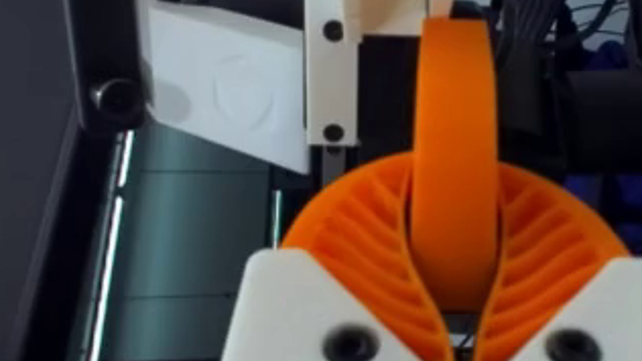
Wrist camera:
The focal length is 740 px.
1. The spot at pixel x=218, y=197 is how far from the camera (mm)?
3395 millimeters
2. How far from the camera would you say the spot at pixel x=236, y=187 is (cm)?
340.3 centimeters
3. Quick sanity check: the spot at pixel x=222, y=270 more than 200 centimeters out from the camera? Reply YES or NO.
YES
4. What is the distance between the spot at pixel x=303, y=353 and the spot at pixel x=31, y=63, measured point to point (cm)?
295.0 centimeters
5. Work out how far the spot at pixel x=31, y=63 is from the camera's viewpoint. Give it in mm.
2847 millimeters
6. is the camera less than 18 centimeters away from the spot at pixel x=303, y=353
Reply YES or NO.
YES
